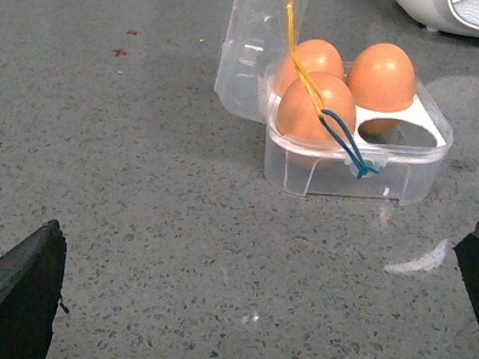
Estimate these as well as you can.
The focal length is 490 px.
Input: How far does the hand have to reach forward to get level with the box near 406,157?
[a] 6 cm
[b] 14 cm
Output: [b]
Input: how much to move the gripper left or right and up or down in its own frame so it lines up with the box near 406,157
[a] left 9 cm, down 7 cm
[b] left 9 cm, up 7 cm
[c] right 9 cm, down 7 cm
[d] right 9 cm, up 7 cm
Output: [c]
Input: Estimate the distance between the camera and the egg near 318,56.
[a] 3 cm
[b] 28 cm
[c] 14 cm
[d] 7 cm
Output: [b]
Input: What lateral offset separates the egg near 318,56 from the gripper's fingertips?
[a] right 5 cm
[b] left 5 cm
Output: [a]
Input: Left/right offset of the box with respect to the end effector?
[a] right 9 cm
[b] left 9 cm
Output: [a]
